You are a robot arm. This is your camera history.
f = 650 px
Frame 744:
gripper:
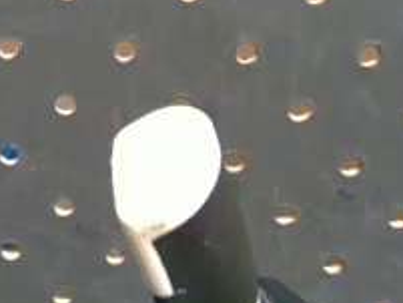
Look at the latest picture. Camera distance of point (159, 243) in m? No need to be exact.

0.07

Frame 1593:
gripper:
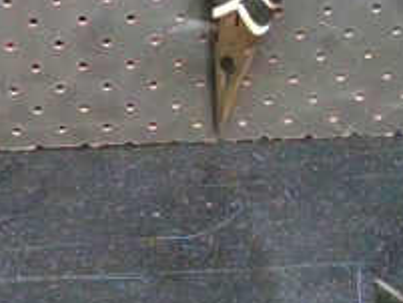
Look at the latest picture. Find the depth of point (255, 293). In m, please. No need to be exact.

0.30

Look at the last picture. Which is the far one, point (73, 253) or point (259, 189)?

point (259, 189)

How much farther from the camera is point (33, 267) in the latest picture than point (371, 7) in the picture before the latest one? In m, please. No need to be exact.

0.15

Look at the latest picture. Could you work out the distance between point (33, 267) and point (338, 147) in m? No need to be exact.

0.19

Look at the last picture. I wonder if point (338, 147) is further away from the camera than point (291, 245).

Yes.

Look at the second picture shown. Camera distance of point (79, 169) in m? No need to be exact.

0.36

